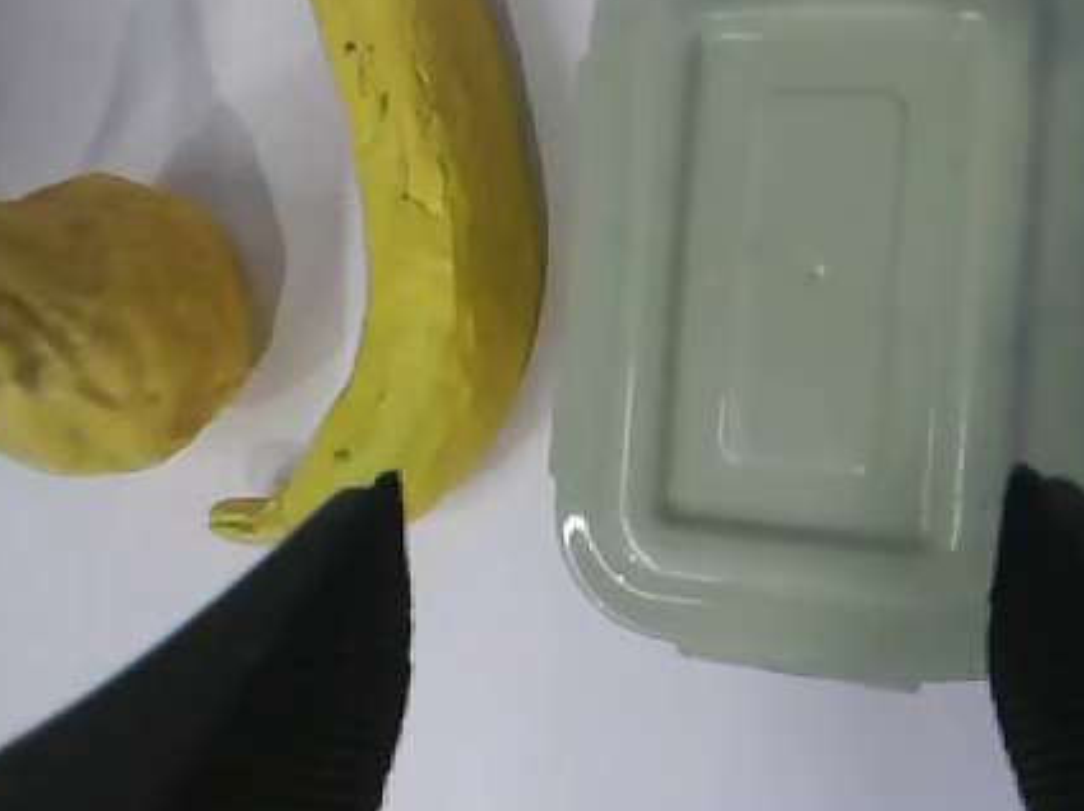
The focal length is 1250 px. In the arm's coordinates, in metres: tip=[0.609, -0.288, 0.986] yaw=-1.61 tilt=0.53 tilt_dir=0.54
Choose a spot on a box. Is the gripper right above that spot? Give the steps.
Box: pixel (842, 269)
Spot straight below the gripper: (870, 442)
Error right in the picture ≈ -0.005 m
Error up in the picture ≈ 0.032 m
Picture right, in the arm's axes = (cos(yaw), sin(yaw)) = (cos(-1.61), sin(-1.61)) = (-0.039, -0.999)
Picture up, in the arm's axes = (-sin(yaw), cos(yaw)) = (0.999, -0.039)
Move = error right × picture right + error up × picture up = -0.005 × (-0.039, -0.999) + 0.032 × (0.999, -0.039) = (0.032, 0.004) m
Target = tip + move = (0.609, -0.288) + (0.032, 0.004) = (0.641, -0.284) m
Distance to move = √(0.032² + 0.004²) = 0.032 m
Lined up (within 0.02 m)? 0.032 ≥ 0.02, so no
